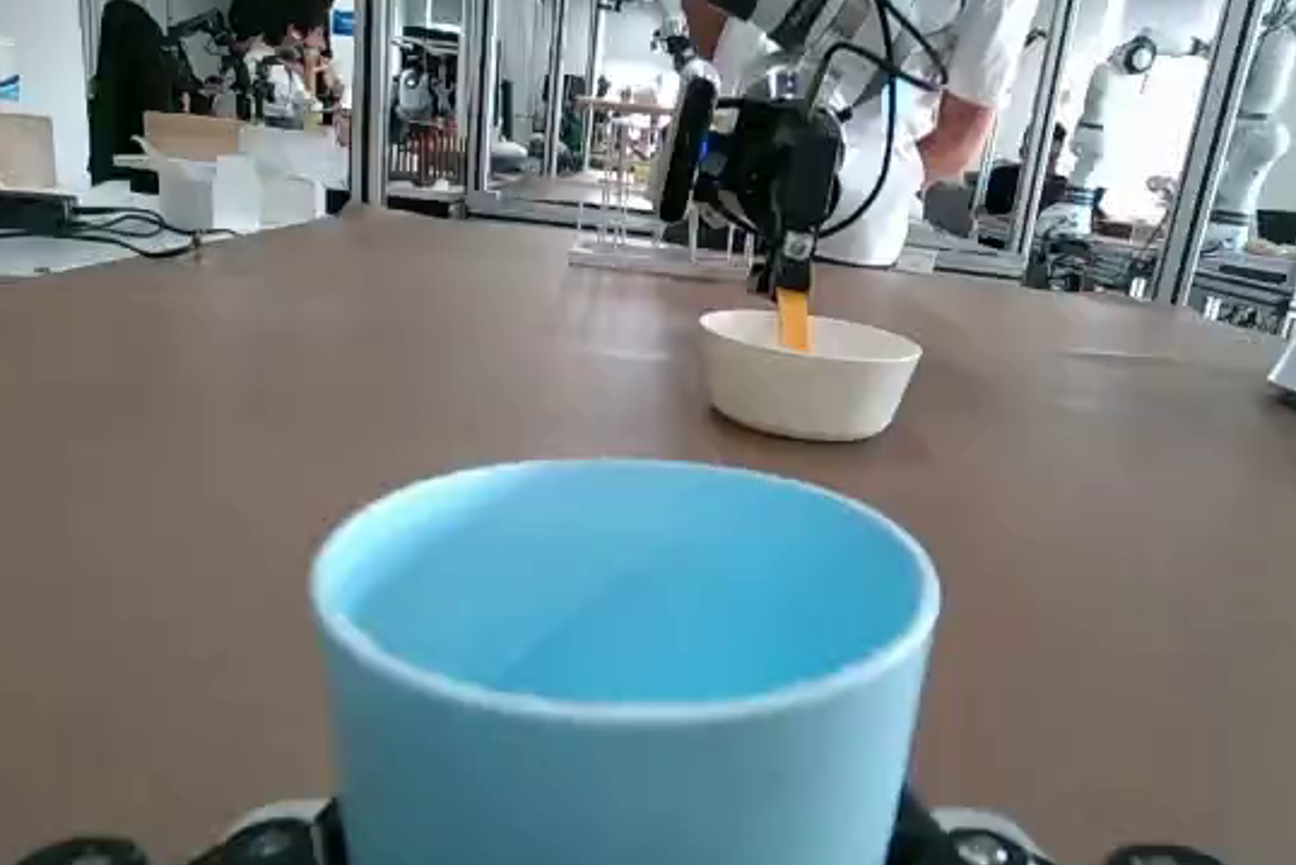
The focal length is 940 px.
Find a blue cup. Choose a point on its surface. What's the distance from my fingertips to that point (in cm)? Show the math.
Where the fingertips would meet: pixel (643, 738), depth: about 15.6 cm
Blue cup: pixel (627, 685), depth: about 13.9 cm
Ahead = object depth - fingertip depth = 13.9 - 15.6 = -1.7 cm
Right of the fingertips: about -0.1 cm
Down from the fingertips: about -1.4 cm
Straight-line distance = sqrt(ahead^2 + right^2 + down^2) = sqrt((-1.7)^2 + (-0.1)^2 + (-1.4)^2) = 2.2 cm
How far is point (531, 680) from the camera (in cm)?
13.4
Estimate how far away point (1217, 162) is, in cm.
142.0
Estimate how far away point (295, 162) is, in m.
1.190
